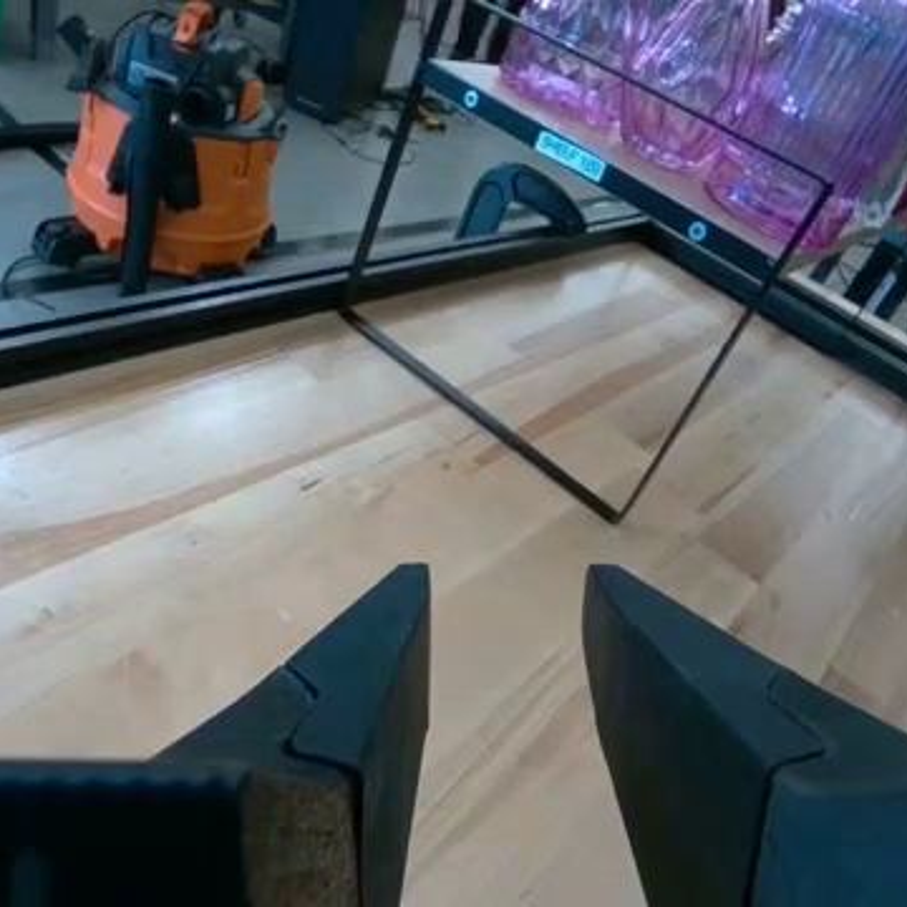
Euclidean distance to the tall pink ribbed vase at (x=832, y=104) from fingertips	31.0 centimeters.
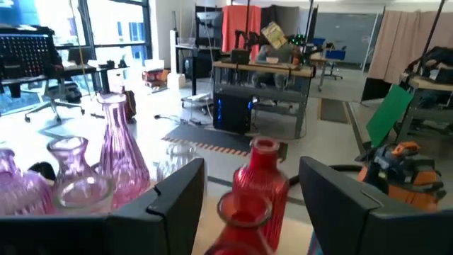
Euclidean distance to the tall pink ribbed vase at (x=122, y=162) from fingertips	25.6 centimeters.
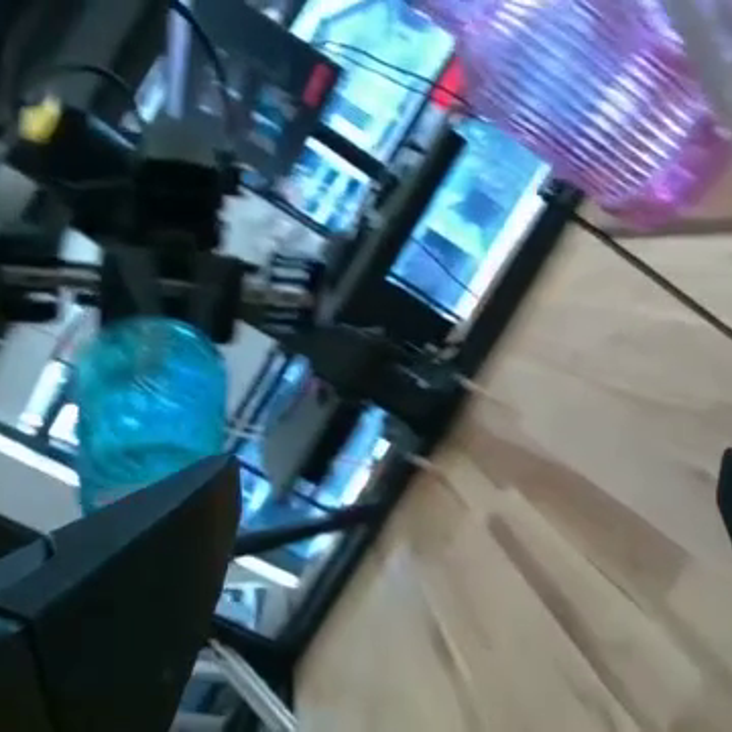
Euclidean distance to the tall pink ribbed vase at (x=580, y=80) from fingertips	18.9 centimeters.
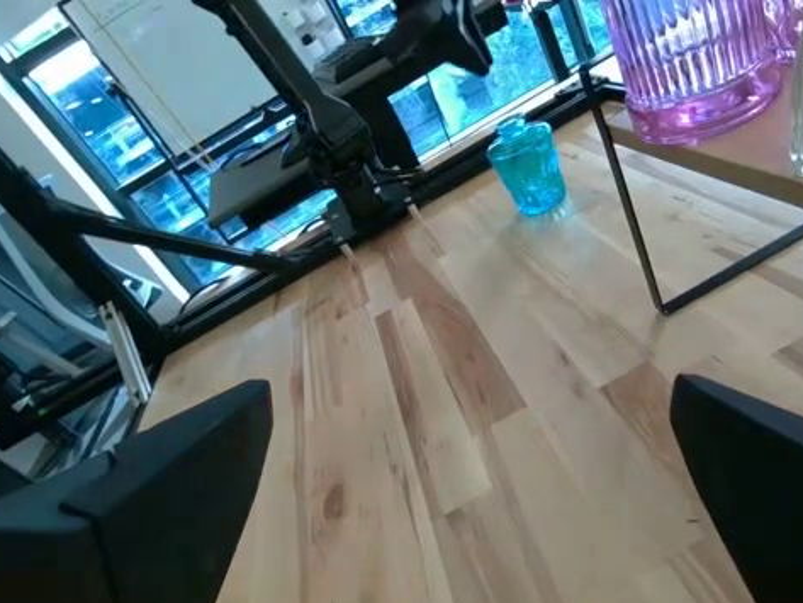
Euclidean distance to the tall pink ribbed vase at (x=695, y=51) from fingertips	20.4 centimeters.
